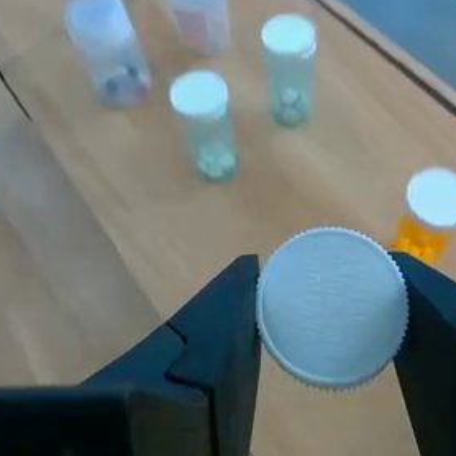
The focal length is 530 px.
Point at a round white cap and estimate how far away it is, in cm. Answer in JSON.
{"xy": [330, 289], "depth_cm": 8.9}
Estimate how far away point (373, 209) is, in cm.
28.0
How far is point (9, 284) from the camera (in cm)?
31.4
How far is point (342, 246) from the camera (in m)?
0.09
